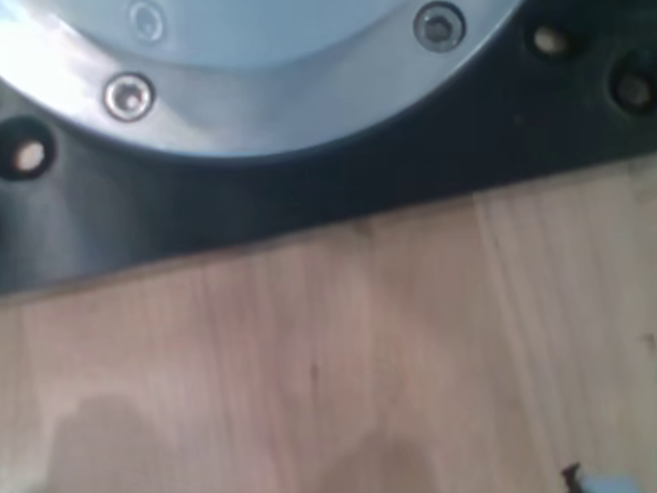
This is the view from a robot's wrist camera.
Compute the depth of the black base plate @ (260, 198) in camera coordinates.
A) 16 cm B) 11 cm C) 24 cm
A)
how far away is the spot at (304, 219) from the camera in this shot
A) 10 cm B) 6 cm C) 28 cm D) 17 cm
D)
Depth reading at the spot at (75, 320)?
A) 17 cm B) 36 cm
A)
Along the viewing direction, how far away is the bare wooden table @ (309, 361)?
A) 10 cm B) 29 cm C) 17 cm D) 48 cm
C)
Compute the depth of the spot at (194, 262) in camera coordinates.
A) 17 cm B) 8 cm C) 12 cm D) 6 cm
A)
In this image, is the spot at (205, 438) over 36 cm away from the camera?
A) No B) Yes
A)
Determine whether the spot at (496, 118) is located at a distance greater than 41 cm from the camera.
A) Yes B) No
B)
